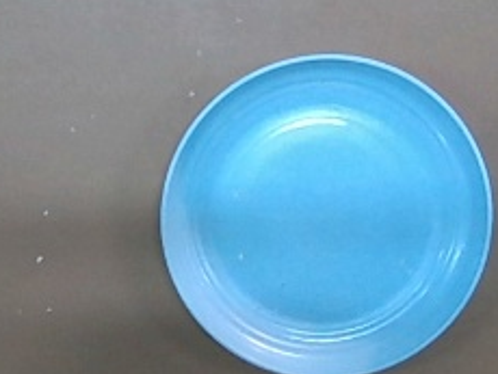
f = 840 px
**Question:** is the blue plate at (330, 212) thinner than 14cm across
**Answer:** no

